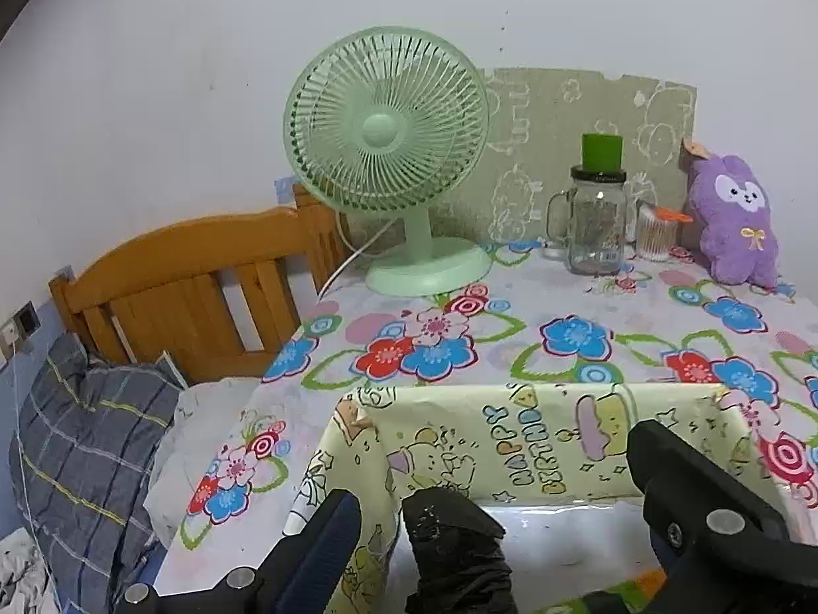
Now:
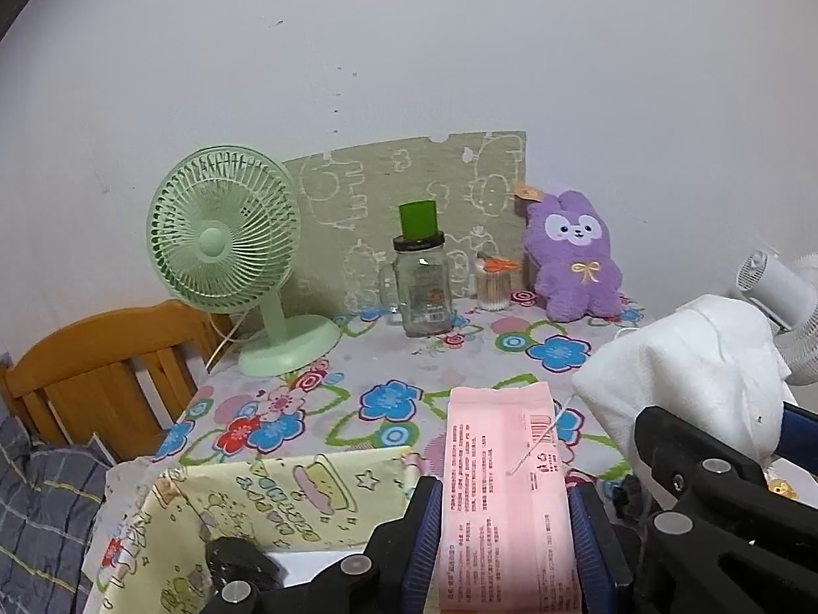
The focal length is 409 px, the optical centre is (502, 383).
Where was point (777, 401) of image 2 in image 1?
moved
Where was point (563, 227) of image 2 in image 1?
[733, 189]
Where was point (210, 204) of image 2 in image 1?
[380, 88]
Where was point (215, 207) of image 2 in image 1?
[386, 92]
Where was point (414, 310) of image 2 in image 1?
[587, 247]
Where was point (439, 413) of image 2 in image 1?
[641, 357]
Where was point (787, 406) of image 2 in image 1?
moved
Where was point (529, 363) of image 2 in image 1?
[710, 319]
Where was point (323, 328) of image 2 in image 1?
[472, 252]
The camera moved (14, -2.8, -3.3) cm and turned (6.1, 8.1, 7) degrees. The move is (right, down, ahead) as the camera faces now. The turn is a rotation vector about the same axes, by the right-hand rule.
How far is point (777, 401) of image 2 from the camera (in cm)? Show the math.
Same point in image 1: it moved, so can't triangulate
Depth by eye ≈ 11.5 cm
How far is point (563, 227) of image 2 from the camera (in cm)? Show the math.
Same point in image 1: (733, 189)
Lens distortion: too large to triangulate
Depth by eye ≈ 58.6 cm
